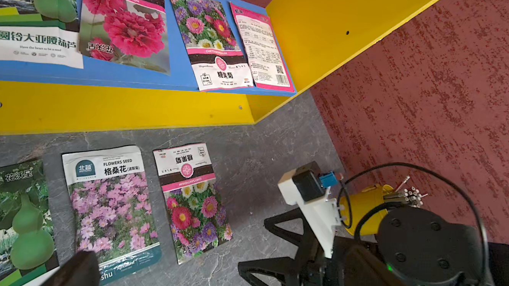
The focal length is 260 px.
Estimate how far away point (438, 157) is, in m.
0.627
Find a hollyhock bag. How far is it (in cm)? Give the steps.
Location: (126, 14)
Opposite edges: (81, 8), (165, 15)
Size in pixels = sqrt((165 - 81)**2 + (15 - 8)**2) = 84 px
Physical size ~ 11.1 cm
Depth = focal length * physical size / size in pixels = 260 * 11.1 / 84 = 34.4 cm
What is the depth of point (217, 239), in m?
0.442
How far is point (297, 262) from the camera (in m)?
0.278
